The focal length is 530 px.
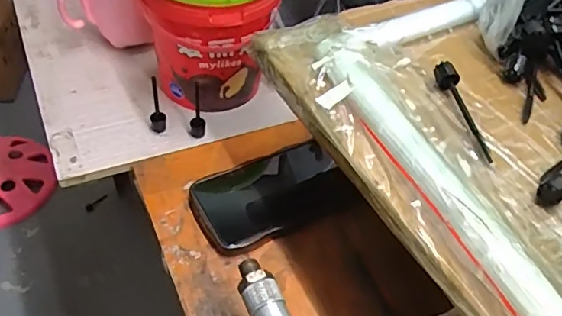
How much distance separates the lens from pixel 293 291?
0.404 metres

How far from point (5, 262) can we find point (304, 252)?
0.999 m

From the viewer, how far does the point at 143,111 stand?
1.732 feet

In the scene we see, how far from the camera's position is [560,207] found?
307 millimetres

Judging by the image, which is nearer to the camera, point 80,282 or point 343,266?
point 343,266

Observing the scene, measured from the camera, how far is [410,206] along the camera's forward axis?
0.976 ft

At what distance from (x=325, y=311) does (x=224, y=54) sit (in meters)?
0.244

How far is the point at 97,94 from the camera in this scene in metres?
0.552

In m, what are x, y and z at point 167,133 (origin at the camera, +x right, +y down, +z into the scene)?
(-0.111, -0.024, 0.516)

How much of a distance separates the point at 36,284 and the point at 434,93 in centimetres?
109.0

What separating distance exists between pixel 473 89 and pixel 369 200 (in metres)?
0.124

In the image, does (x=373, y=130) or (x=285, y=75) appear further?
(x=285, y=75)

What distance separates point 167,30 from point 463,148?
0.929 ft

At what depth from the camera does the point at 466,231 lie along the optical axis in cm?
27.5

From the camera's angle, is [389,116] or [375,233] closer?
[389,116]

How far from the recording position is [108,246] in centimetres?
122.7

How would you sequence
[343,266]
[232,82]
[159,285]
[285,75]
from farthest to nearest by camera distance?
[159,285], [232,82], [343,266], [285,75]

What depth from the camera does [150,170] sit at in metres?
0.480

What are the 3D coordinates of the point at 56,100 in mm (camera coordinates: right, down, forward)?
(-230, -59, 539)

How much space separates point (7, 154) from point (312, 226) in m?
1.181

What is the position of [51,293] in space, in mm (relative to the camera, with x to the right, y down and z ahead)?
(-508, 300, 1164)

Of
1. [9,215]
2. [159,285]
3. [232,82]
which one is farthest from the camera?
[9,215]

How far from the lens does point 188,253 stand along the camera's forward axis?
1.384ft
